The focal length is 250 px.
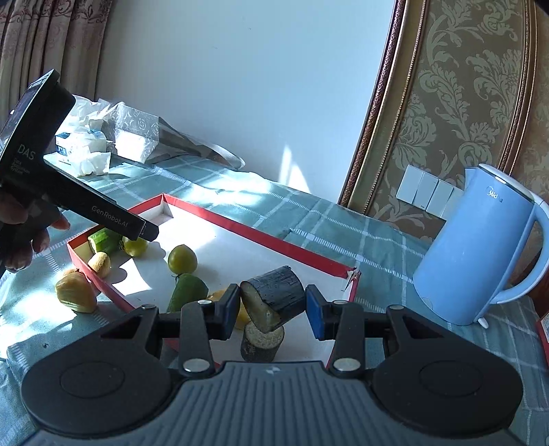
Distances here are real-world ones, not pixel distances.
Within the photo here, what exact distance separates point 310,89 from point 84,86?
1100mm

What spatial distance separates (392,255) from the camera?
0.436 m

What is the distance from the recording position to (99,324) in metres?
0.203

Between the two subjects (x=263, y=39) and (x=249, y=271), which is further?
(x=263, y=39)

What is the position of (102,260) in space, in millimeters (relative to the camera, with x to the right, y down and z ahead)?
(-189, 36, 241)

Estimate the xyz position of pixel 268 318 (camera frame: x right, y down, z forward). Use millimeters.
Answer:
(-2, 46, 125)

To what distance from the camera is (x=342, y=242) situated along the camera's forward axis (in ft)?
1.453

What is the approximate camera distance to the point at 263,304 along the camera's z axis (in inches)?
4.95

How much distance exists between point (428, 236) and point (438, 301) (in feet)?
1.029

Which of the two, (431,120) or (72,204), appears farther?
(431,120)

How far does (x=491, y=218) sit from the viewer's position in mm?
257

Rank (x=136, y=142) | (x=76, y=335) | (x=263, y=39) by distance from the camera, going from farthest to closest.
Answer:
(x=263, y=39)
(x=136, y=142)
(x=76, y=335)

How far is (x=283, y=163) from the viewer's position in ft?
2.486

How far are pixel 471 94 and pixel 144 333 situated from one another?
0.701m

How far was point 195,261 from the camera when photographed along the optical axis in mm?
284

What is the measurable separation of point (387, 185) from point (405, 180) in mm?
48

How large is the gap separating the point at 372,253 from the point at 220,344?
319 millimetres

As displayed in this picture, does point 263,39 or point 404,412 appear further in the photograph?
point 263,39

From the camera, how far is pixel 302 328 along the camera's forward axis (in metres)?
0.261

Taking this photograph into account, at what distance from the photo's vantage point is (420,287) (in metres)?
0.357

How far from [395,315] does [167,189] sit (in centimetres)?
47.3

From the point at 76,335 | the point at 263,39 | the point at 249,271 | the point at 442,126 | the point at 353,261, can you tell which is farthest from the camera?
the point at 263,39

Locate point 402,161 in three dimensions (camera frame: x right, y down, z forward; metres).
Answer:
(0.311, -0.159, 0.540)
